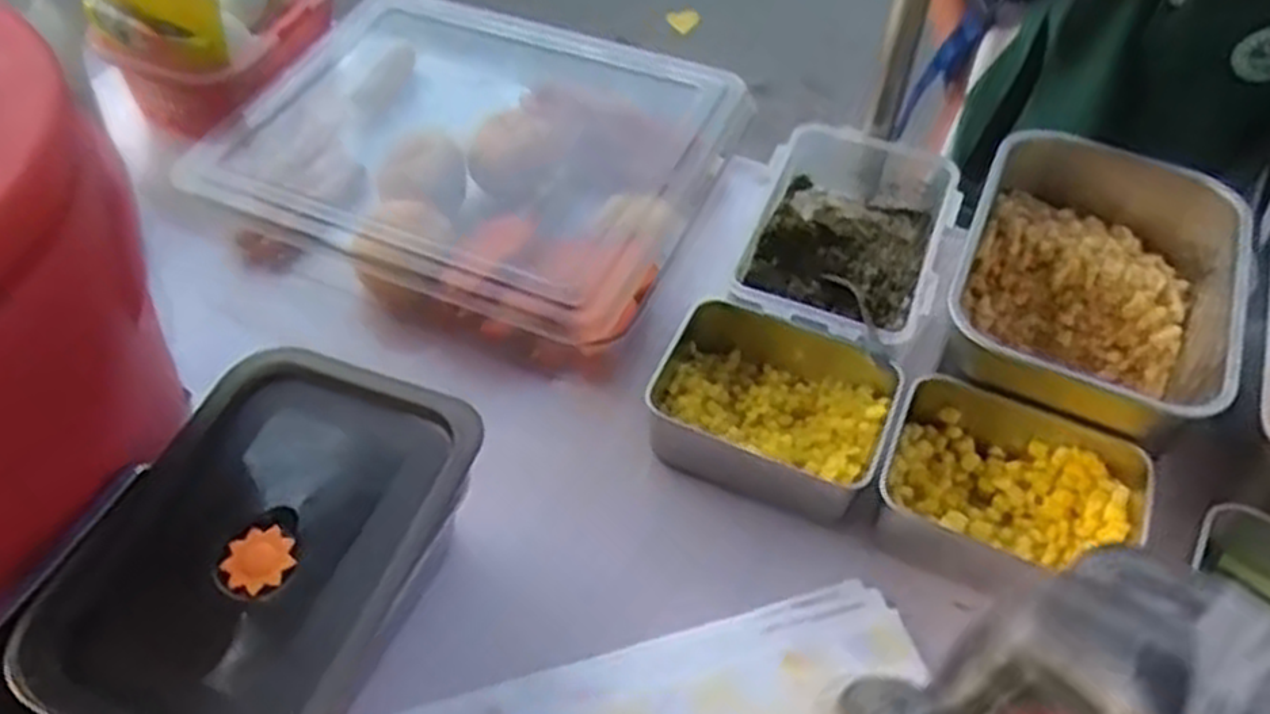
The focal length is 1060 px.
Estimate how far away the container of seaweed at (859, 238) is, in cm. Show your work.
Opposite edges: (897, 142), (833, 334)
Physical size ≈ 14.2 cm
Size in pixels = √((897 - 833)² + (334 - 142)²) = 202 px
Depth = focal length × physical size / size in pixels = 1060 × 14.2 / 202 = 74.5 cm
